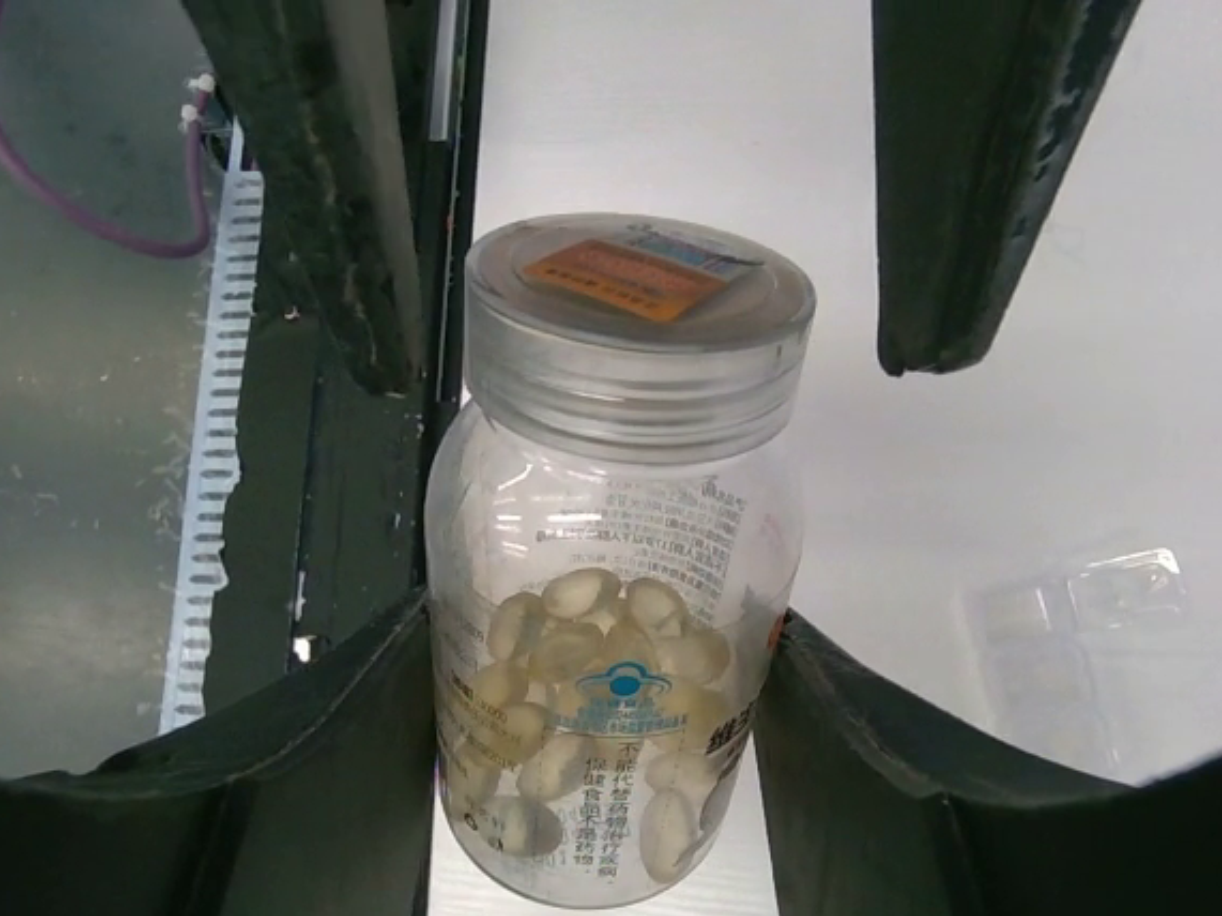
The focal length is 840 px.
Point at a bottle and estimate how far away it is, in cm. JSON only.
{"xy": [613, 504], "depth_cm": 9.3}
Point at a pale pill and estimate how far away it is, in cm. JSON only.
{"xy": [555, 771], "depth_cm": 10.9}
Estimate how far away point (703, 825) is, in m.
0.126
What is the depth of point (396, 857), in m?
0.115
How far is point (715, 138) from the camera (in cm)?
42.9
